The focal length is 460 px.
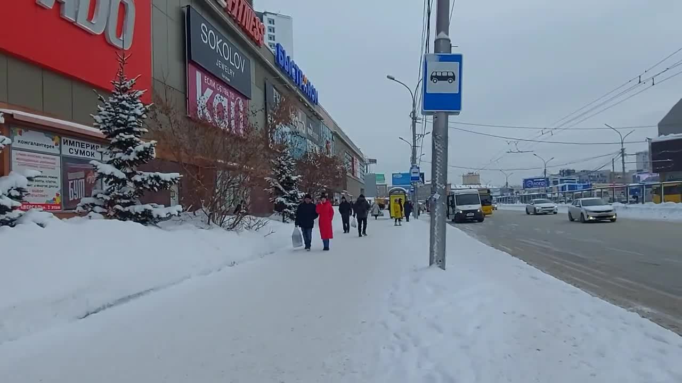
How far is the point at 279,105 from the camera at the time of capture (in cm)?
1502

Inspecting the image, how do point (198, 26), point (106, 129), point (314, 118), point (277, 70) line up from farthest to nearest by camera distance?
1. point (314, 118)
2. point (277, 70)
3. point (198, 26)
4. point (106, 129)

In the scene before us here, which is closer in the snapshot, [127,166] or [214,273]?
[214,273]

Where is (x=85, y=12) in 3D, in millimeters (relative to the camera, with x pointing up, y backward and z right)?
(5509, -14211, -7849)

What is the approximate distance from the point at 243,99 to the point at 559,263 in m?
21.5

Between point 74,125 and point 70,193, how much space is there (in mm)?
2058

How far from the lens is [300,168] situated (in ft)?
94.2

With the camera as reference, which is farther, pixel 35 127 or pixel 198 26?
pixel 198 26

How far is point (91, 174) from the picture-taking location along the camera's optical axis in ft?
48.5

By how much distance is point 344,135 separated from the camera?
7869 cm

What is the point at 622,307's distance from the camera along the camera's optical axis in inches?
250

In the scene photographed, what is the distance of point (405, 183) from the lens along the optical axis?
7456 centimetres

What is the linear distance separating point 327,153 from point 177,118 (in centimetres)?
2011

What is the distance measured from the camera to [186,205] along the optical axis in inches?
535

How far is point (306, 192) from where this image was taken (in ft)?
91.2

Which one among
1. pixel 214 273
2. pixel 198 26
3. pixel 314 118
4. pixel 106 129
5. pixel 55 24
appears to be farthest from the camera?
pixel 314 118

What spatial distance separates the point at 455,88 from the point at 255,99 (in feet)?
81.4

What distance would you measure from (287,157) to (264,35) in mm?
11766

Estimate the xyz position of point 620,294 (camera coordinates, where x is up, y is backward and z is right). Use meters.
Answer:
(-1.63, -7.33, 4.43)

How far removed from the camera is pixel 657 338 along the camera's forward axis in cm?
455

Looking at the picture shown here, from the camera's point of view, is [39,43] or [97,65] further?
[97,65]

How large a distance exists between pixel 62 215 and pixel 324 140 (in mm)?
40432

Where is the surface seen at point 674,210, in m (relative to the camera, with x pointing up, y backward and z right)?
(-1.21, -28.86, 20.79)
